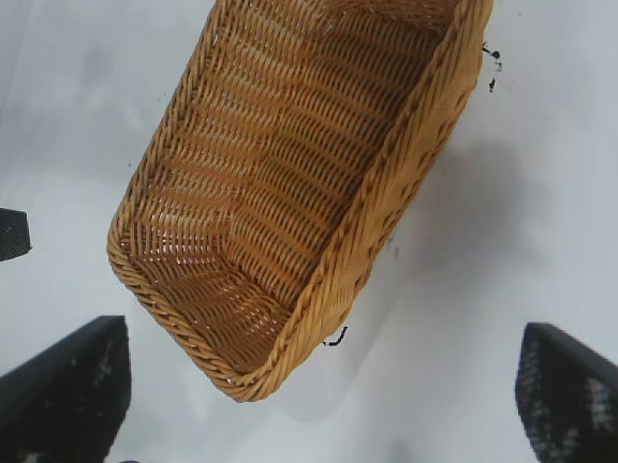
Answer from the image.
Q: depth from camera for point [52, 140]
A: 595 millimetres
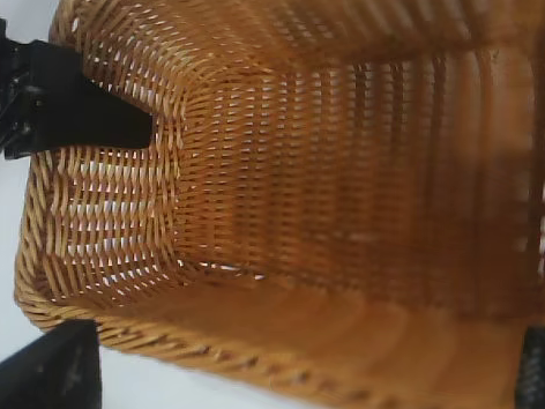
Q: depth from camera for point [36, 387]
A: 97 millimetres
